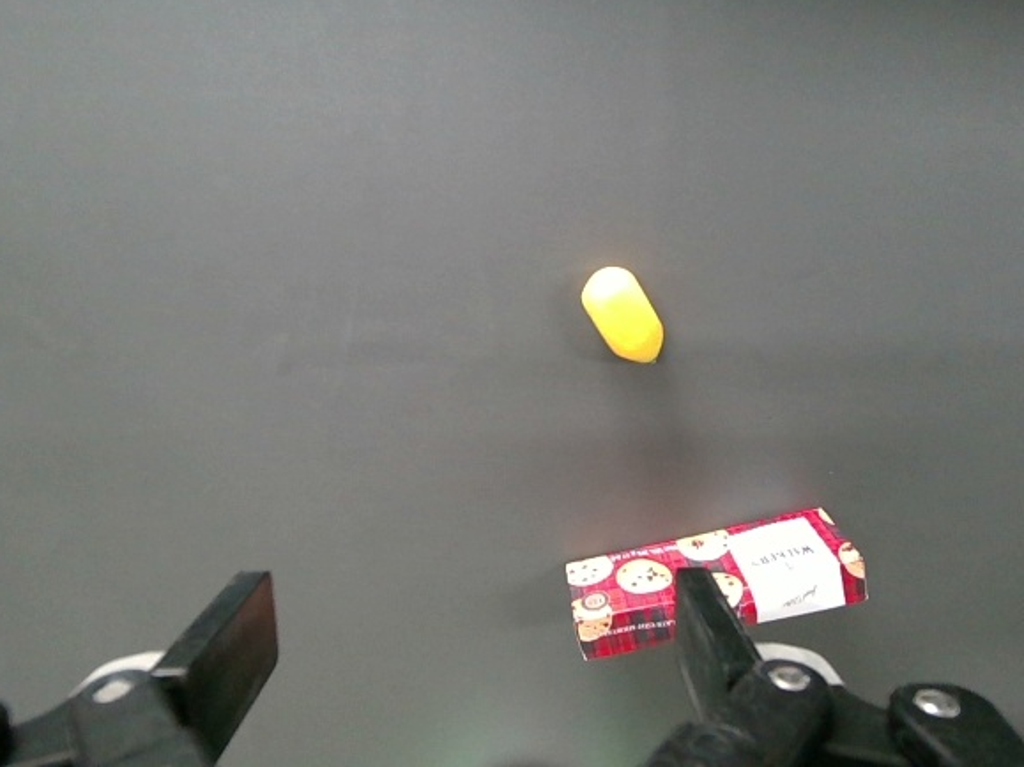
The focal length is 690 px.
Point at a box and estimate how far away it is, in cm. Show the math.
Position in the image: (791, 564)
Endpoints: (574, 611), (856, 551)
Size in the image = √((856 − 574)² + (611 − 551)²) = 288 px
Physical size ≈ 25.3 cm
Distance from the camera = focal length × physical size / size in the image = 690 × 25.3 / 288 = 60.6 cm
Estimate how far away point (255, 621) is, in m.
0.131
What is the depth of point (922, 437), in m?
0.605
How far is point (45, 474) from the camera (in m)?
0.607
